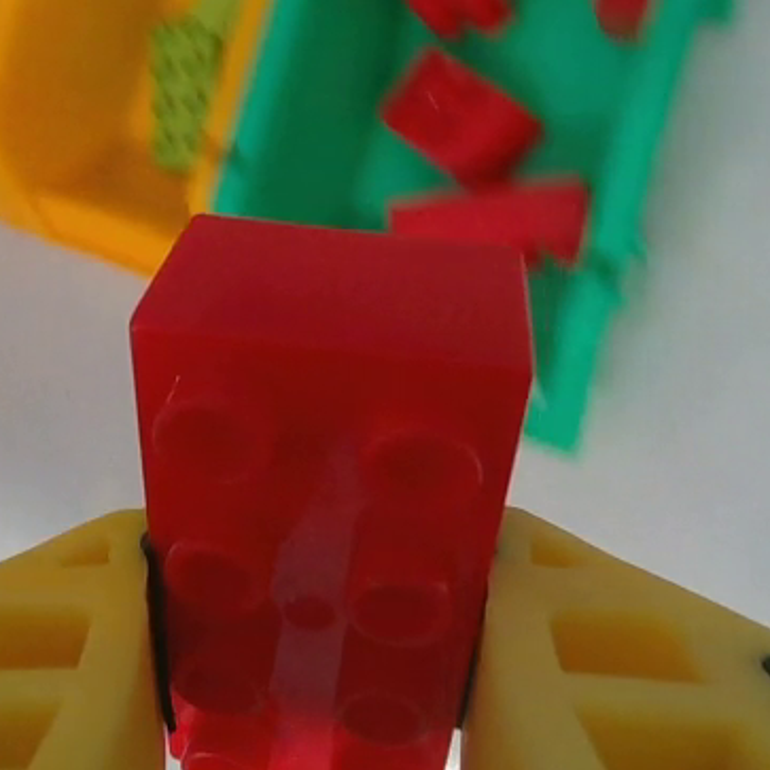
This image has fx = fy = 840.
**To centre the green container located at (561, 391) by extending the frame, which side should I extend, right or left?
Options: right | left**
right

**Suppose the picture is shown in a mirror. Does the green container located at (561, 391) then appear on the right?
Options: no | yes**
no

